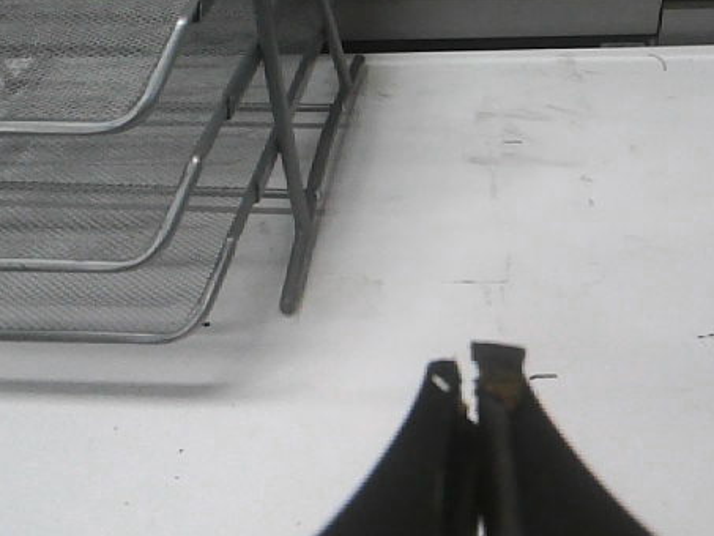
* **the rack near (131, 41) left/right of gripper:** left
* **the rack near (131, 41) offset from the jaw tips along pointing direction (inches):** 12
